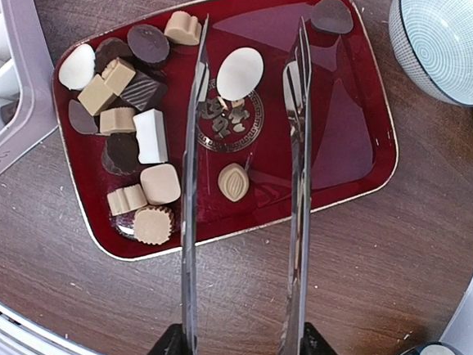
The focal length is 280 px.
- Which half, top or bottom, does the white bowl located at [442, 40] occupy after the frame is given a three-quarter turn clockwise?
- Top
- If the white bowl located at [442, 40] were knocked straight sideways toward the closer of the photo's left and right edges, which edge would it head for, left or right?
- Right
- If the robot kept only the left half of the image, would the part of the red tray located at [355, 146] still be visible?
- No
